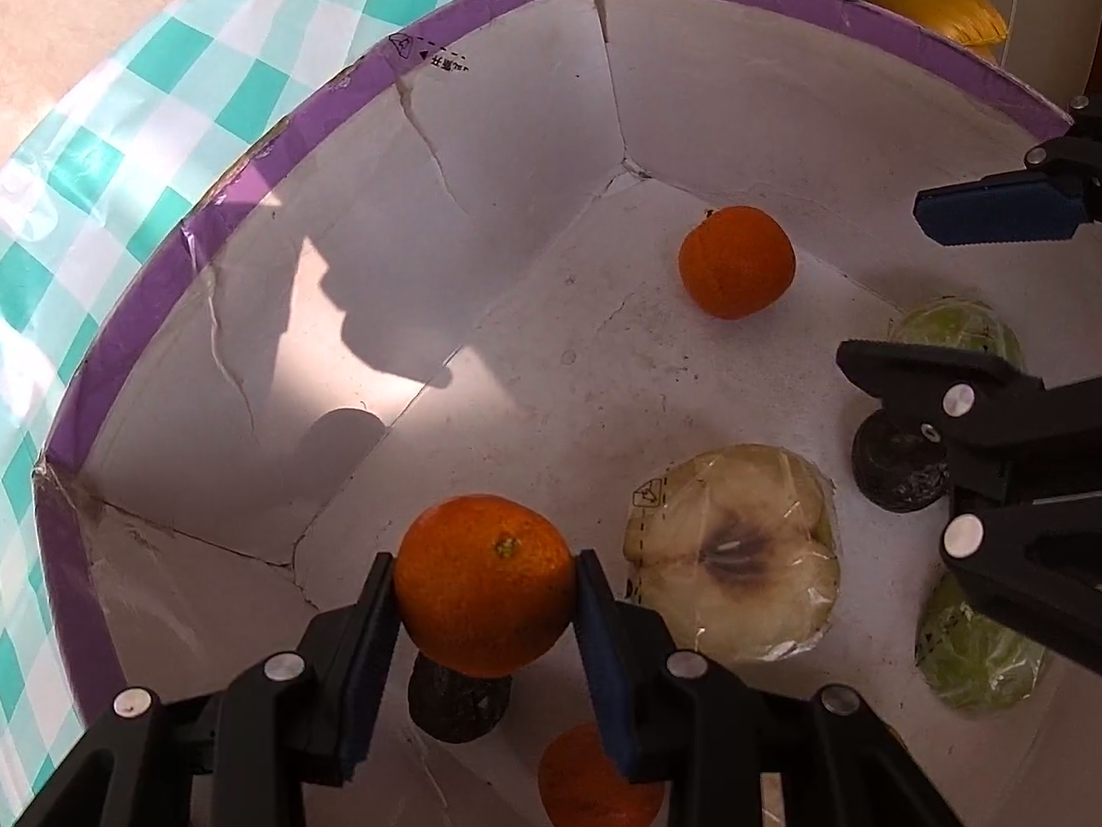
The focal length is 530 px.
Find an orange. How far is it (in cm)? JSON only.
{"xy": [483, 571], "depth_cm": 10.1}
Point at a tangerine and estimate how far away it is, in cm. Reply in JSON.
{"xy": [592, 803], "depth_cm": 10.9}
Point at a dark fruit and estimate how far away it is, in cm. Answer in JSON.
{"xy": [454, 706], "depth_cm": 13.7}
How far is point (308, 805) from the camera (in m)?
0.093
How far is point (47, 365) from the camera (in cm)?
31.0
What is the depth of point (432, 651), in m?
0.103
